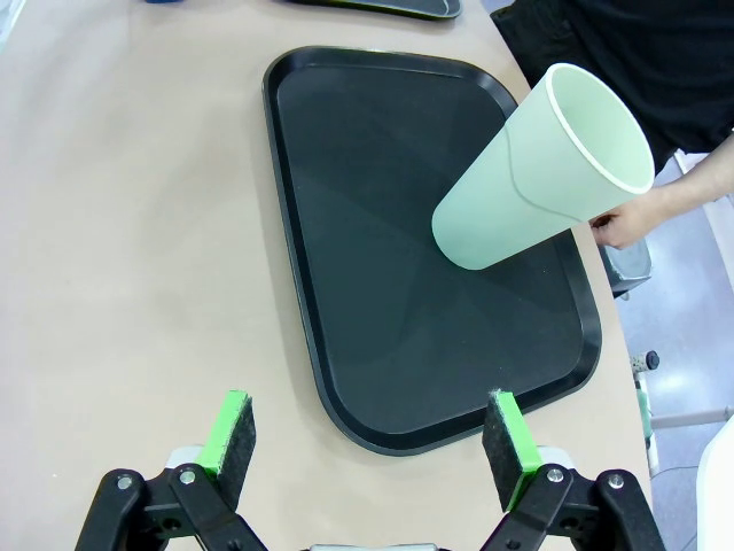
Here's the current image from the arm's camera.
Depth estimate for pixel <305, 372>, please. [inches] 10.5 in
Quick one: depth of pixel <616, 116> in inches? 8.4 in
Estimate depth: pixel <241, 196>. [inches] 11.3 in
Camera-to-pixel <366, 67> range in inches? 14.2 in
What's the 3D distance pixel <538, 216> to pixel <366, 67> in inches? 9.3 in
